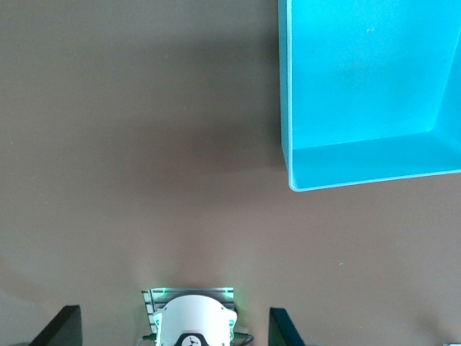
You point straight at the blue box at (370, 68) after moving 24.0cm right and 20.2cm up.
In the pointing direction, the distance still to close between the jaws and the blue box is 27.7cm.
